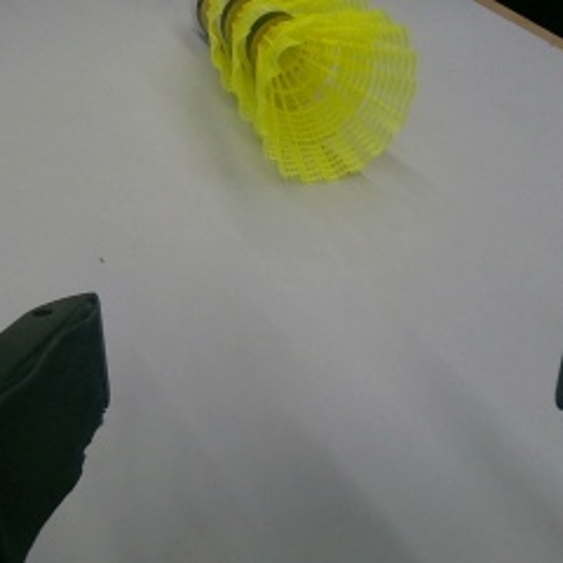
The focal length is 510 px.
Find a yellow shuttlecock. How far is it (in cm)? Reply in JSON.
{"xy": [315, 57], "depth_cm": 21.3}
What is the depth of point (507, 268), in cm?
19.3
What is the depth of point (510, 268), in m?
0.194
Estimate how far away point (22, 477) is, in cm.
6.5
